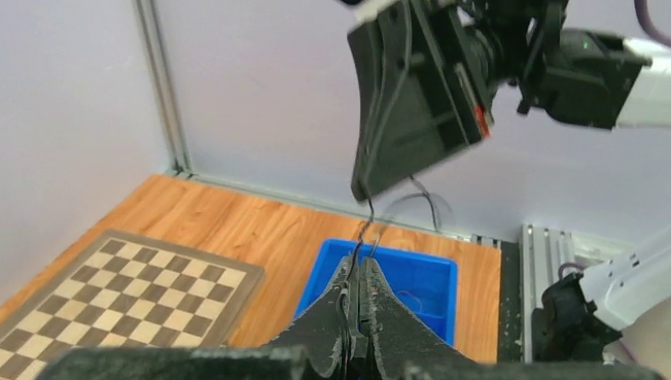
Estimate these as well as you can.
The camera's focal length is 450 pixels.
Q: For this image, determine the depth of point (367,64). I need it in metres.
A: 0.289 m, roughly.
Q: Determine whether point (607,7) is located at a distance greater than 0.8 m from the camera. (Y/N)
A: N
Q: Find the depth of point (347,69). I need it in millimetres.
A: About 777 mm.
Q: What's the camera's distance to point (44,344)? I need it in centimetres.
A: It's roughly 58.1 cm from the lens.
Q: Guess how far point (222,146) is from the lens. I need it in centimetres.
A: 95.6 cm from the camera.
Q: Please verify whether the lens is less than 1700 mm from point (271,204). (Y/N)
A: Y
